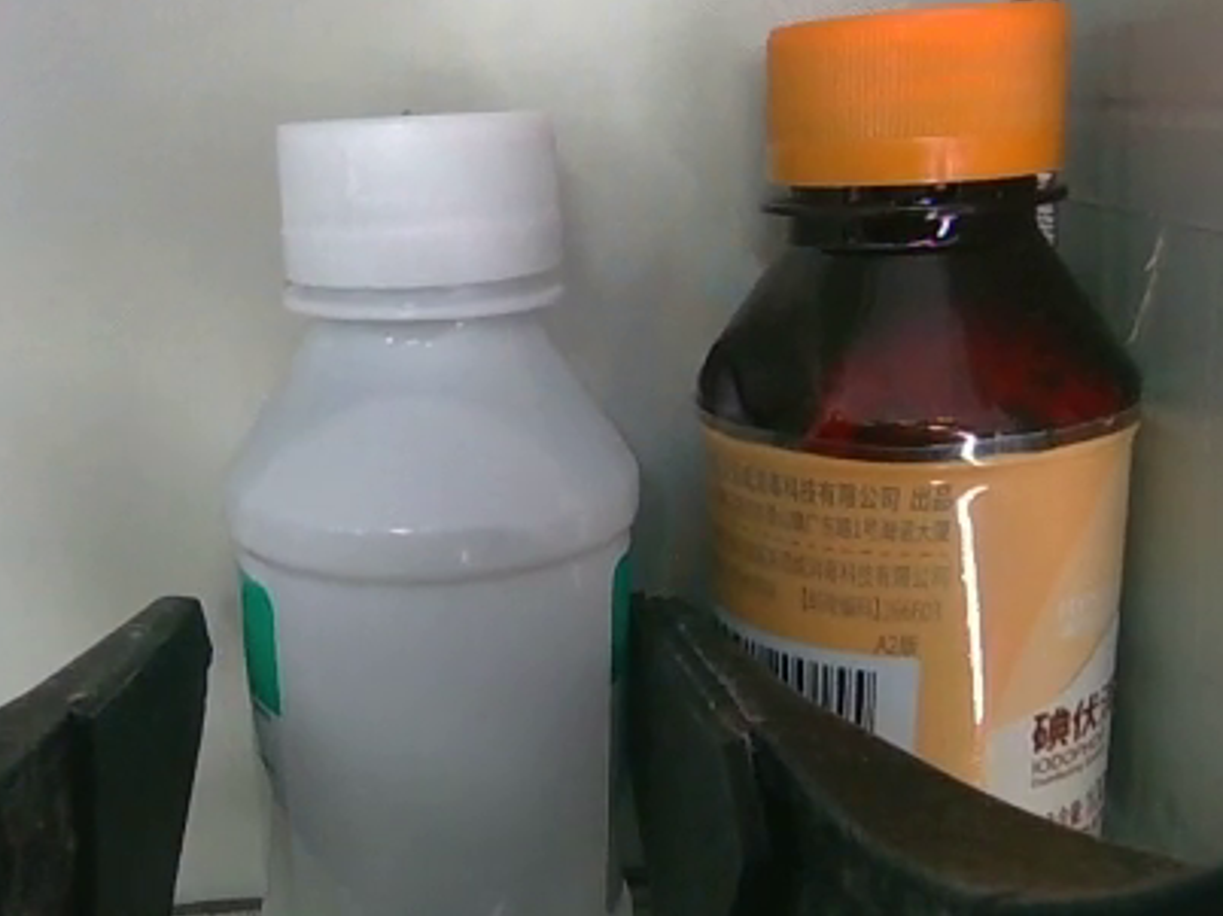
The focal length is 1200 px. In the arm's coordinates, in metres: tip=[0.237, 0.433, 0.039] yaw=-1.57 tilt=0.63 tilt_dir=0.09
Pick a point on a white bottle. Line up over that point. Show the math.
White bottle: pixel (433, 503)
Where the gripper would land: (413, 618)
Error right in the image ~ 0.005 m
Error up in the image ~ 0.023 m
Image right, in the arm's axes = (cos(yaw), sin(yaw)) = (cos(-1.57), sin(-1.57)) = (0.001, -1.000)
Image up, in the arm's axes = (-sin(yaw), cos(yaw)) = (1.000, 0.001)
Move = error right * image right + error up * image up = 0.005 * (0.001, -1.000) + 0.023 * (1.000, 0.001) = (0.023, -0.005) m
Goal = tip + move = (0.237, 0.433) + (0.023, -0.005) = (0.260, 0.428) m
Distance to move = sqrt(0.023**2 + (-0.005)**2) = 0.024 m
Lined up already (within 0.02 m)? 0.024 >= 0.02, so no
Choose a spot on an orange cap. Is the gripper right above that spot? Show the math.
Orange cap: pixel (898, 98)
Where the gripper would land: (413, 618)
Error right in the image ~ 0.048 m
Error up in the image ~ 0.061 m
Image right, in the arm's axes = (cos(yaw), sin(yaw)) = (cos(-1.57), sin(-1.57)) = (0.001, -1.000)
Image up, in the arm's axes = (-sin(yaw), cos(yaw)) = (1.000, 0.001)
Move = error right * image right + error up * image up = 0.048 * (0.001, -1.000) + 0.061 * (1.000, 0.001) = (0.061, -0.048) m
Goal = tip + move = (0.237, 0.433) + (0.061, -0.048) = (0.298, 0.385) m
Distance to move = sqrt(0.061**2 + (-0.048)**2) = 0.078 m
Lined up (within 0.02 m)? 0.078 >= 0.02, so no
